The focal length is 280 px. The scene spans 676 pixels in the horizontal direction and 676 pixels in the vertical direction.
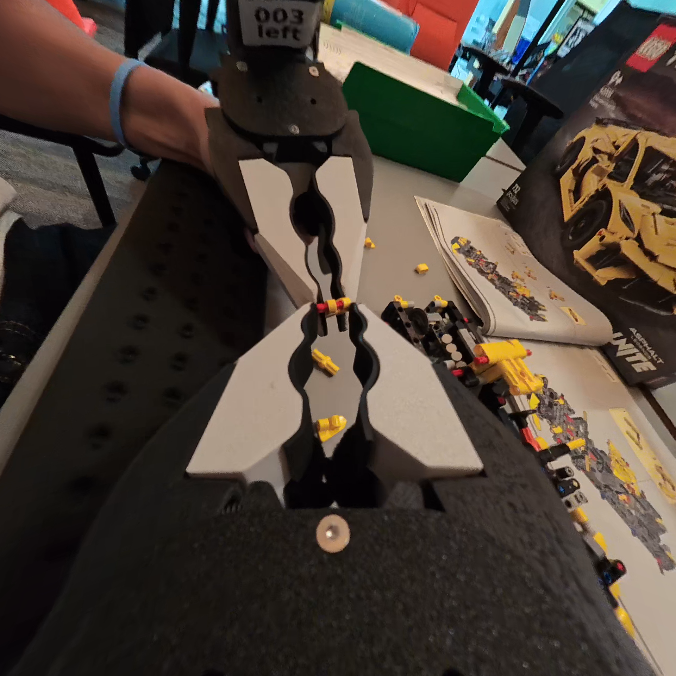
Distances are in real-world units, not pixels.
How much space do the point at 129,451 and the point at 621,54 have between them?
1.694m

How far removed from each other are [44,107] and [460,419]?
38.0 cm

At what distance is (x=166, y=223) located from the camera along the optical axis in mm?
209

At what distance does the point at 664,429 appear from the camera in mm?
323

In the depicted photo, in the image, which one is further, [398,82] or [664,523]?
[398,82]

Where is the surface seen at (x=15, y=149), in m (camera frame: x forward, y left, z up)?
(1.111, 1.262, 0.740)

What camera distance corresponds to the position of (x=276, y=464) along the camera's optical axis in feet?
0.221

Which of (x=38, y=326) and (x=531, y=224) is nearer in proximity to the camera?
(x=38, y=326)

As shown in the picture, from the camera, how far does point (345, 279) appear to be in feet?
0.516

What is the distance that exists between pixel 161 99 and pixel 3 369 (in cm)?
22.3

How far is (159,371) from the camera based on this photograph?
153 millimetres

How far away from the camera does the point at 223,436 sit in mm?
71

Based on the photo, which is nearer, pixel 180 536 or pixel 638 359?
pixel 180 536

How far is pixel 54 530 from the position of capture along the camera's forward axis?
0.107m

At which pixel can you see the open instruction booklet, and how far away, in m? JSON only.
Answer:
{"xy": [512, 278], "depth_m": 0.384}

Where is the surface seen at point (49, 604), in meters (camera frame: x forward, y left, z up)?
(0.097, 0.099, -0.092)

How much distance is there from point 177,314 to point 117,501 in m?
0.137

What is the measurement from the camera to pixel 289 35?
152 mm
